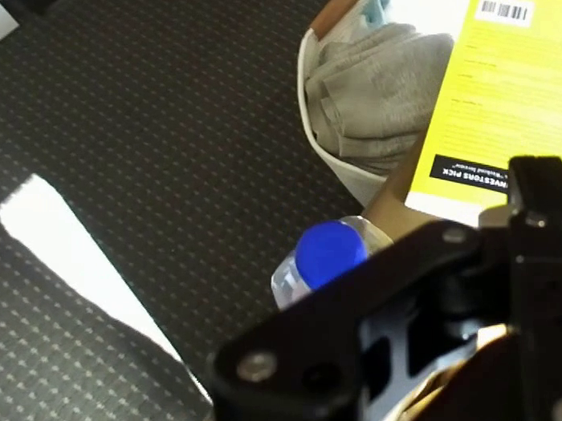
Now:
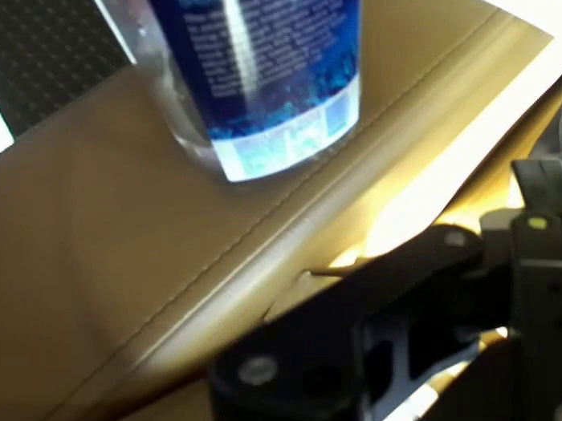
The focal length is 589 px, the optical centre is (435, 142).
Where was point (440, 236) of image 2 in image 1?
on the gripper
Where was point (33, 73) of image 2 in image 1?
[127, 220]
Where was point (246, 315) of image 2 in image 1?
out of view
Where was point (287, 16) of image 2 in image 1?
hidden
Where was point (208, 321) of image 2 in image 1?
out of view
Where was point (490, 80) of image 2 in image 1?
hidden
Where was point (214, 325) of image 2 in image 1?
out of view
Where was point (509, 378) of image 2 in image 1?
on the gripper
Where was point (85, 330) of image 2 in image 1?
out of view
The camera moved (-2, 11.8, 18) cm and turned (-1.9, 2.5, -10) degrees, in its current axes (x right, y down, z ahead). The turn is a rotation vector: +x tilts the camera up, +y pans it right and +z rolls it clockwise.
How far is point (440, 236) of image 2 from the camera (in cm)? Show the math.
Same point in image 1: it moves with the camera, so can't triangulate
Depth ≈ 11.9 cm
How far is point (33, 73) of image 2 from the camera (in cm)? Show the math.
Same point in image 1: (127, 220)
Lens distortion: small
With the camera's turn undone = (127, 220) rotated by (1.9, -2.5, 10) degrees = (87, 144)
Parallax in y = 144 − 73 = 71 px
Pixels from centre = 144 − 142 = 2 px
Depth = (focal length × move down − pixels from centre × move ahead) ÷ parallax = (589 × 11.8 − 2 × 18) ÷ 71 = (6950.2 − 36) ÷ 71 = 6914.2 ÷ 71 = 97.4 cm
